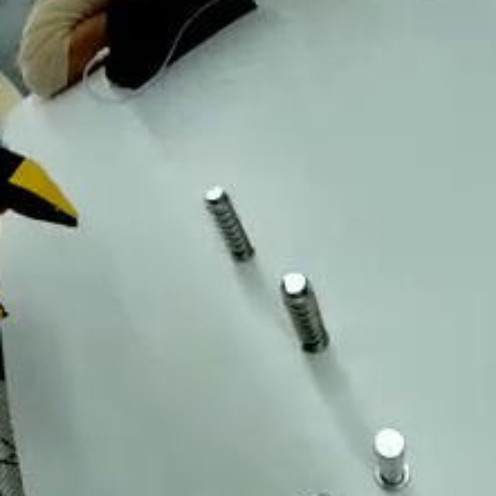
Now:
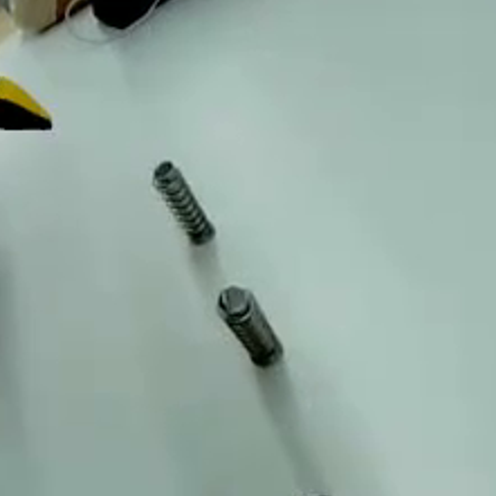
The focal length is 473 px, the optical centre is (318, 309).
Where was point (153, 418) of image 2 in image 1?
[217, 412]
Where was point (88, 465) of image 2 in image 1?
[156, 463]
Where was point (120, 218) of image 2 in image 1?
[163, 250]
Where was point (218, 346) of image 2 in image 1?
[271, 344]
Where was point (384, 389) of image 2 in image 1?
[421, 361]
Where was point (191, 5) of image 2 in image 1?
[198, 65]
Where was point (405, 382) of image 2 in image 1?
[437, 354]
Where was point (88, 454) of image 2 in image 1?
[155, 453]
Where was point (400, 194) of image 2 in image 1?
[411, 206]
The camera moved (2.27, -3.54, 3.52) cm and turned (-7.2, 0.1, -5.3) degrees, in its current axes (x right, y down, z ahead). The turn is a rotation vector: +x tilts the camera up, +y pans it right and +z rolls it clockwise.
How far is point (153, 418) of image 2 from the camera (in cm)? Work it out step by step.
Same point in image 1: (217, 412)
Lens distortion: too large to triangulate
Depth ≈ 22.3 cm
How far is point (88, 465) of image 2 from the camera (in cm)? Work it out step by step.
Same point in image 1: (156, 463)
Lens distortion: too large to triangulate
Depth ≈ 21.5 cm
